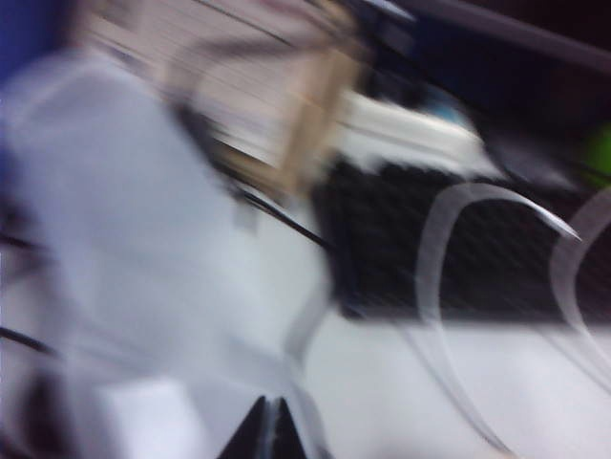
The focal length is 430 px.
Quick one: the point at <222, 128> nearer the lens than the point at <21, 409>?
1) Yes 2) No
2)
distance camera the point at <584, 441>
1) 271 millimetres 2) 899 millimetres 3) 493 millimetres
1)
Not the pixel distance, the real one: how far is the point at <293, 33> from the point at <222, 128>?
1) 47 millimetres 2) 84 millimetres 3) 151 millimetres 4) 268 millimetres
2)
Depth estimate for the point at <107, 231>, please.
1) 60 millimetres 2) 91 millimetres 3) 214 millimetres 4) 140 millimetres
3)
